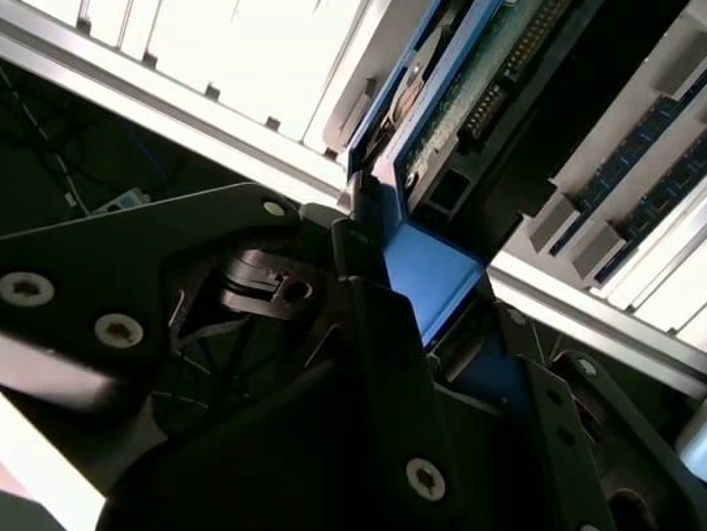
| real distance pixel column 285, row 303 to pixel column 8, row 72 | 134 cm |
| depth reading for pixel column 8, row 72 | 113 cm |
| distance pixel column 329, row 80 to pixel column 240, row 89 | 5 cm |
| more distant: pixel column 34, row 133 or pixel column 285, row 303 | Pixel column 34, row 133 |
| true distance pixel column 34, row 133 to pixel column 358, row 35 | 119 cm |
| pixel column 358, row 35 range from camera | 29 cm |
